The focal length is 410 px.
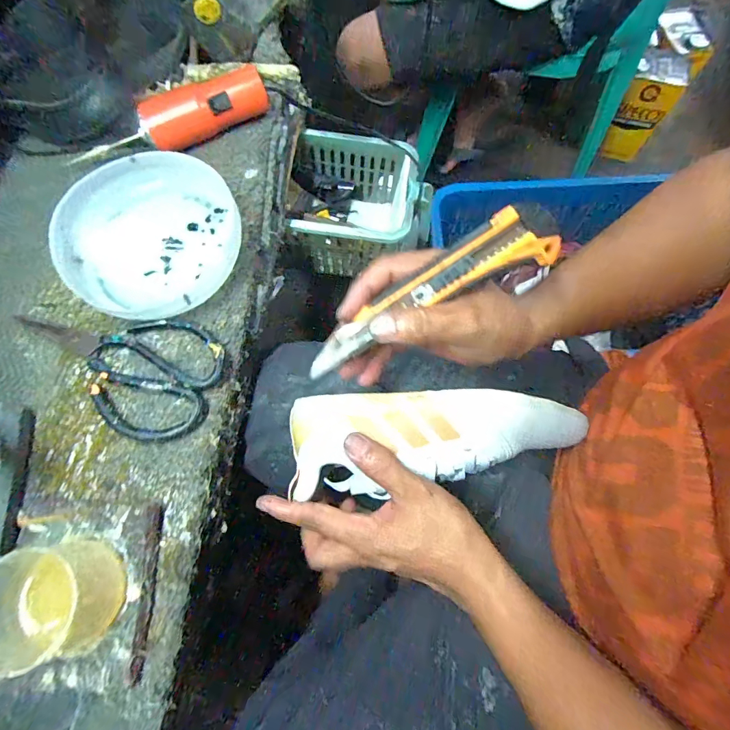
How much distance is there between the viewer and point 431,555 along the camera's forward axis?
0.277m

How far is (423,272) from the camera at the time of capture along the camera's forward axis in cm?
26.5

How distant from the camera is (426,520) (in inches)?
10.93

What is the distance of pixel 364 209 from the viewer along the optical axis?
0.607 metres

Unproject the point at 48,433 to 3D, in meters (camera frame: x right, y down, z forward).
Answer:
(-0.252, 0.055, 0.322)

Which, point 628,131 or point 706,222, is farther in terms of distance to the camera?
point 628,131

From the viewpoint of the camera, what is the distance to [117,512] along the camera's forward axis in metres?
0.295

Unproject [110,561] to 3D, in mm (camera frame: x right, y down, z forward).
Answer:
(-179, 139, 285)

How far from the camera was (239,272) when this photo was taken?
373 millimetres

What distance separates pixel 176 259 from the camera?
36.4 cm

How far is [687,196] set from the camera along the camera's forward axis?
30.9cm

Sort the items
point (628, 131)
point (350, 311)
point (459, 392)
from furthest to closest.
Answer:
point (628, 131), point (459, 392), point (350, 311)

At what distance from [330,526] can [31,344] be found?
29.7 cm

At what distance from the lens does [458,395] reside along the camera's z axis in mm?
300

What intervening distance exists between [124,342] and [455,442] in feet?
0.919

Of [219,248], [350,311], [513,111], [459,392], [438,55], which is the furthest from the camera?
[513,111]

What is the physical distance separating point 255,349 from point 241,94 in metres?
0.245

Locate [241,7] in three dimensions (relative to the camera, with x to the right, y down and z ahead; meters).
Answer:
(-0.136, -0.393, 0.445)

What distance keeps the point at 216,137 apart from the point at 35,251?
0.671ft

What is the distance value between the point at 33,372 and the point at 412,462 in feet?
1.050

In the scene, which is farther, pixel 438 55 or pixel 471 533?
pixel 438 55

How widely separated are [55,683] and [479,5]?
3.101 ft

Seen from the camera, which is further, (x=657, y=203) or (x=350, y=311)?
(x=657, y=203)
